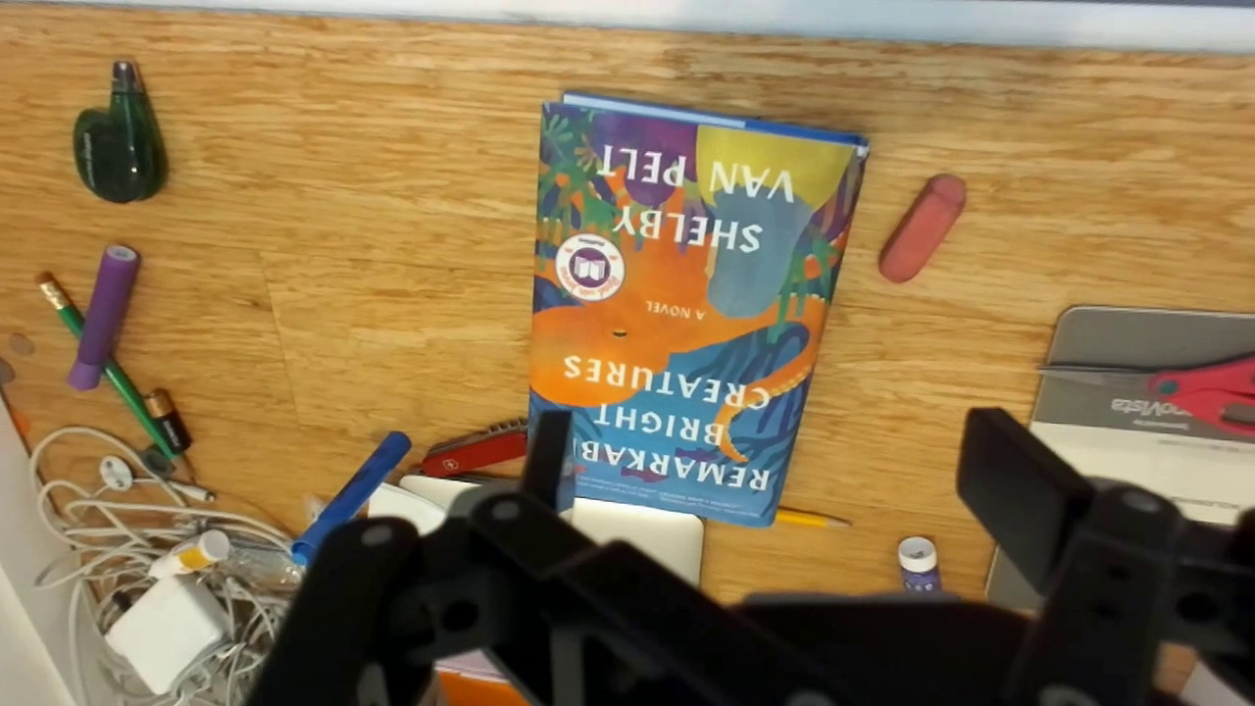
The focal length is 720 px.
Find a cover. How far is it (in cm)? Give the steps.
Pixel: (694, 212)
Edge pixels: (535, 291), (822, 333)
Apparent size = √((822 − 535)² + (333 − 291)²) = 290 px
Real size ≈ 15.9 cm
Distance = focal length × real size / apparent size = 720 × 15.9 / 290 = 39.5 cm
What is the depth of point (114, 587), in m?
0.637
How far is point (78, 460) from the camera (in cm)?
58.3
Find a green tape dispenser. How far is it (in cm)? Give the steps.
Pixel: (120, 155)
Edge pixels: (74, 143), (156, 124)
Apparent size = √((156 − 74)² + (143 − 124)²) = 84 px
Real size ≈ 4.9 cm
Distance = focal length × real size / apparent size = 720 × 4.9 / 84 = 42.0 cm
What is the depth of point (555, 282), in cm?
40.1
